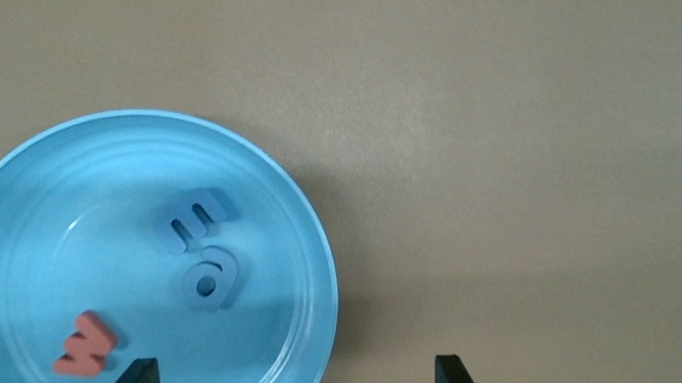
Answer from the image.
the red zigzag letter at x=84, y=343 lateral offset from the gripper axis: 11.9 cm to the left
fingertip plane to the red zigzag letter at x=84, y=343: 8.2 cm
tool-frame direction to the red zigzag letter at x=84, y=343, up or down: down
